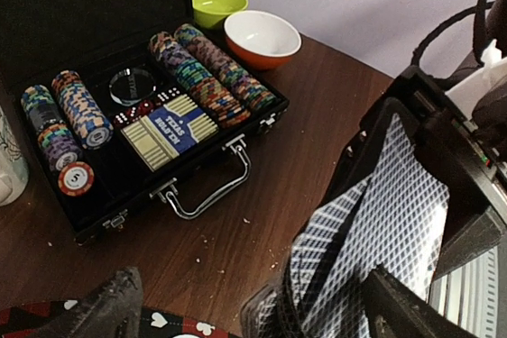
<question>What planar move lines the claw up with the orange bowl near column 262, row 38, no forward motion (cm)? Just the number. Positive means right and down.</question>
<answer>[+1.2, -2.6]</answer>
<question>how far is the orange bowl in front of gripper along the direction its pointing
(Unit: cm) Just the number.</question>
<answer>42.8</answer>
